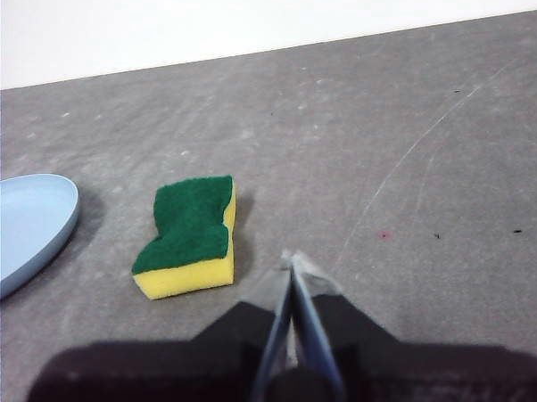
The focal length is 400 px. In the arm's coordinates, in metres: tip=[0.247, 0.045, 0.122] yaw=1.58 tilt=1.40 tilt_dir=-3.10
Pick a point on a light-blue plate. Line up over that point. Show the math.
Light-blue plate: pixel (40, 203)
Going straight down, the gripper lands: below the picture
Gap right in the picture ≈ -0.277 m
Gap up in the picture ≈ 0.246 m
Picture right, in the arm's axes = (cos(yaw), sin(yaw)) = (cos(1.58), sin(1.58)) = (-0.009, 1.000)
Picture up, in the arm's axes = (-sin(yaw), cos(yaw)) = (-1.000, -0.009)
Move = gap right × picture right + gap up × picture up = -0.277 × (-0.009, 1.000) + 0.246 × (-1.000, -0.009) = (-0.244, -0.279) m
New position = tip + move = (0.247, 0.045) + (-0.244, -0.279) = (0.003, -0.234) m
Distance to move = √((-0.244)² + (-0.279)²) = 0.371 m
Already lined up (within 0.02 m)? 0.371 ≥ 0.02, so no
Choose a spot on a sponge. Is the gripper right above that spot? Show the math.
Sponge: pixel (189, 257)
Going straight down, the gripper lands: below the picture
Gap right in the picture ≈ -0.083 m
Gap up in the picture ≈ 0.109 m
Picture right, in the arm's axes = (cos(yaw), sin(yaw)) = (cos(1.58), sin(1.58)) = (-0.009, 1.000)
Picture up, in the arm's axes = (-sin(yaw), cos(yaw)) = (-1.000, -0.009)
Move = gap right × picture right + gap up × picture up = -0.083 × (-0.009, 1.000) + 0.109 × (-1.000, -0.009) = (-0.108, -0.084) m
New position = tip + move = (0.247, 0.045) + (-0.108, -0.084) = (0.139, -0.039) m
Distance to move = √((-0.108)² + (-0.084)²) = 0.137 m
Lined up (within 0.02 m)? 0.137 ≥ 0.02, so no
